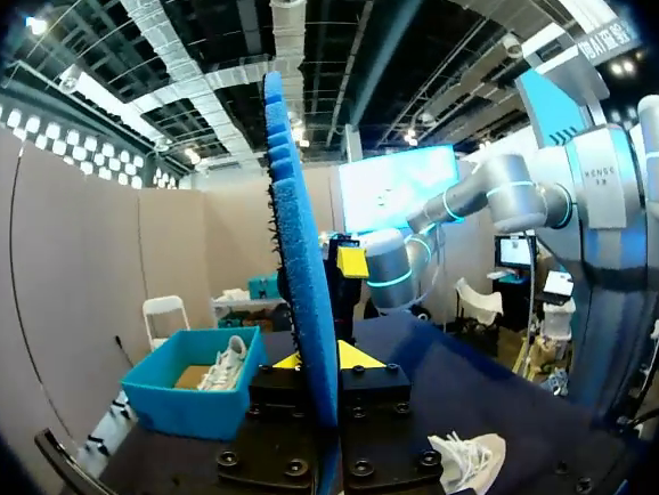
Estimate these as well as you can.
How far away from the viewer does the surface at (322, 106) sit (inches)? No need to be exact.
About 240 in.
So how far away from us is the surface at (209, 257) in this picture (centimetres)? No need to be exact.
251 cm, roughly.
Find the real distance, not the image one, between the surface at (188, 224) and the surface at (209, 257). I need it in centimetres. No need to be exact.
Best guess: 45 cm.
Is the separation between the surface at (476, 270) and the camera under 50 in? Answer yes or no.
No.
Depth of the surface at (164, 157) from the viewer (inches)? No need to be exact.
Depth: 248 in.
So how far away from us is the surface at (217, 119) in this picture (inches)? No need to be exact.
Looks like 197 in.
